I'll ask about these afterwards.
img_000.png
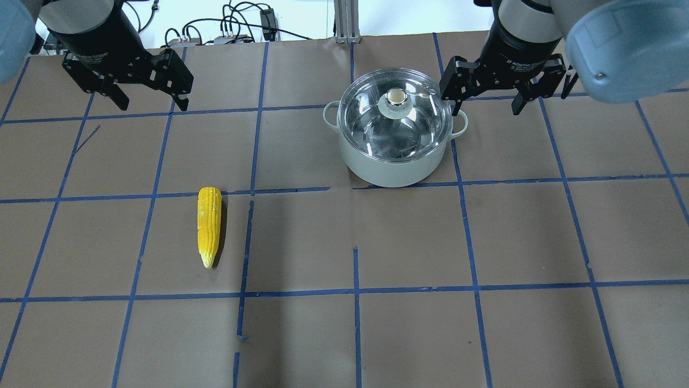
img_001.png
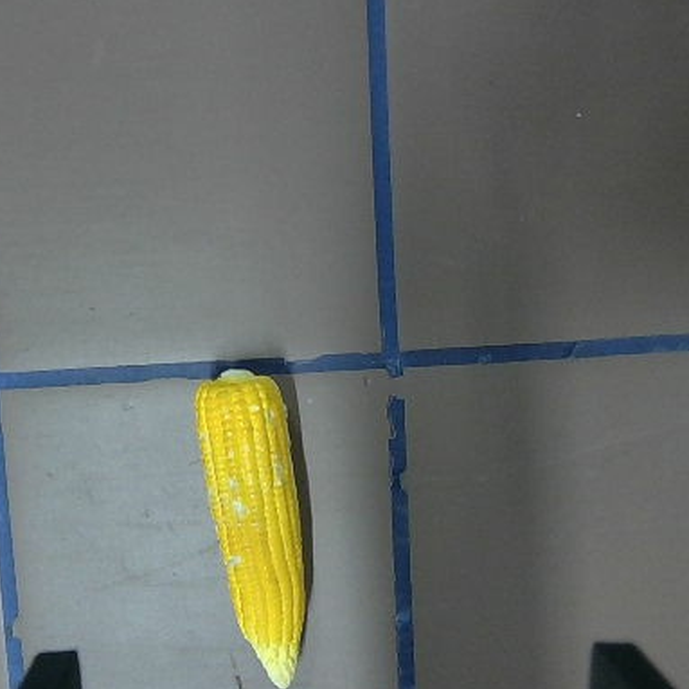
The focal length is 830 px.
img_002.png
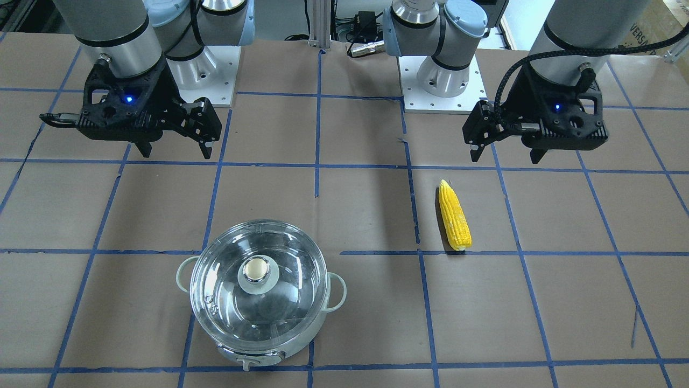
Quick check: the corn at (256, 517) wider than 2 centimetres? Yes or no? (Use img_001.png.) yes
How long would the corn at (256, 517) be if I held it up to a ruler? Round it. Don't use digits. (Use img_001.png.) nineteen centimetres
